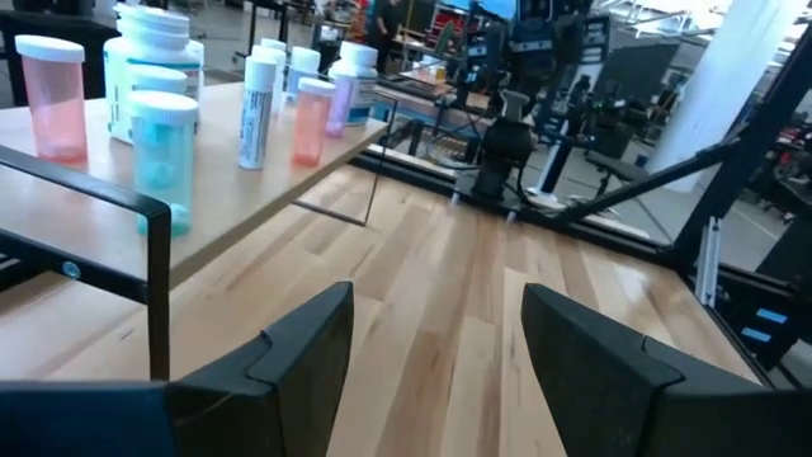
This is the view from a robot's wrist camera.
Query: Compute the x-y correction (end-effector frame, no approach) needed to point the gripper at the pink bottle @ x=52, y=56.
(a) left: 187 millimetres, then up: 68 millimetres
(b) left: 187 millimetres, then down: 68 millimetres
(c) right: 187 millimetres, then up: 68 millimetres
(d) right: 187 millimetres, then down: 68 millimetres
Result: a
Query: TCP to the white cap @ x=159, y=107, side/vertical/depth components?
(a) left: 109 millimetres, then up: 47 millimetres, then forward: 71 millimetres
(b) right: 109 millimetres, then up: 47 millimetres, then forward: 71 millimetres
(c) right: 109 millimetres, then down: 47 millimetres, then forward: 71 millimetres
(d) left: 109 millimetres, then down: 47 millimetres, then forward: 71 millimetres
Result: a
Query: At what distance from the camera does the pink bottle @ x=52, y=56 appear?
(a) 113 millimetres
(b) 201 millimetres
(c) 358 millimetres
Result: b
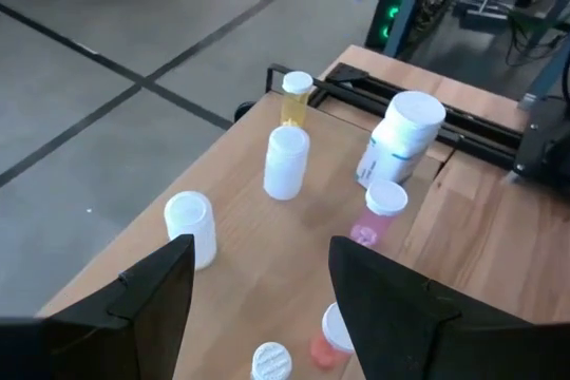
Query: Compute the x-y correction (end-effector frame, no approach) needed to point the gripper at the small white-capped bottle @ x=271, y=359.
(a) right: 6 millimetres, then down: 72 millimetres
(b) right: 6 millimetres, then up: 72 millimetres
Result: a
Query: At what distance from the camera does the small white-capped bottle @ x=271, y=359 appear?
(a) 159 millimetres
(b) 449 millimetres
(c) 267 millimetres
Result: a
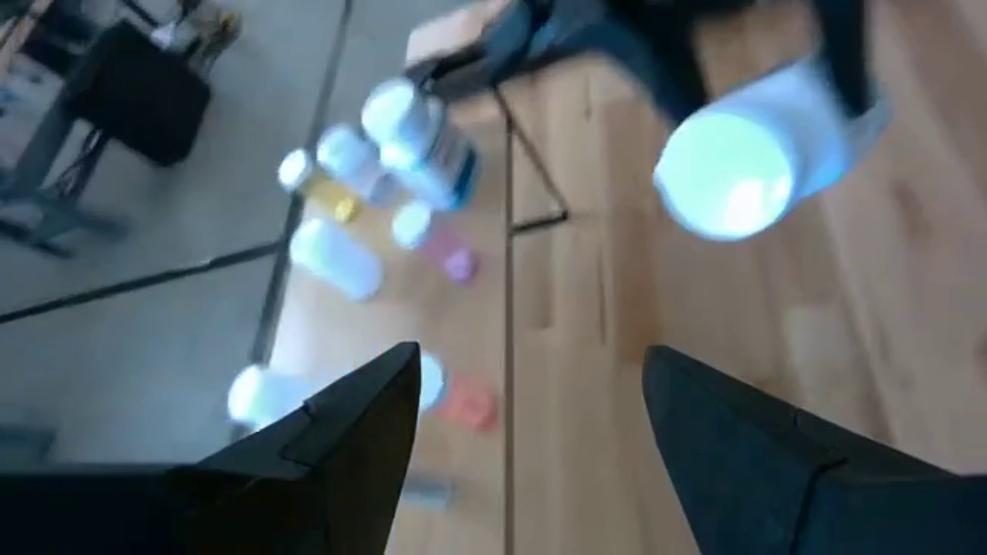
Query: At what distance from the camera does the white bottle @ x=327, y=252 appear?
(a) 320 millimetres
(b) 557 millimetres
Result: a
